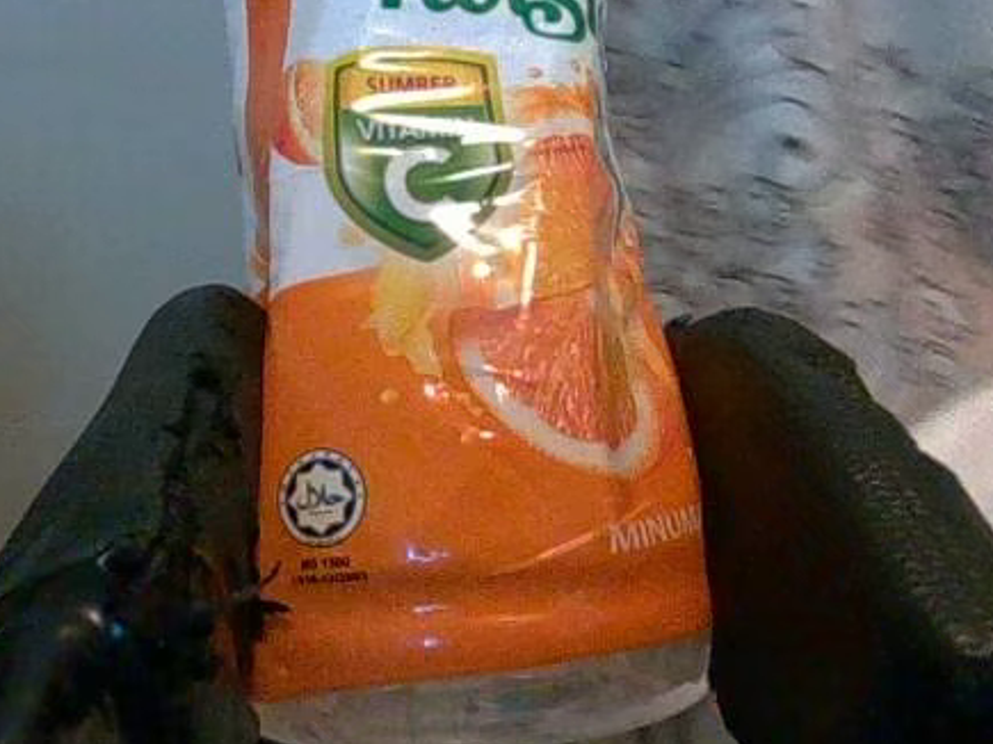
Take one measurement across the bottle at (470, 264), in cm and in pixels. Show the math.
Physical span ≈ 3.8 cm
Opposite edges: (254, 275), (640, 256)
Span in the image = √((640 − 254)² + (275 − 256)²) = 386 px
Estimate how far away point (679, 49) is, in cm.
36.6
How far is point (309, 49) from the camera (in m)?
0.092
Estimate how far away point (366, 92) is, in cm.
8.8
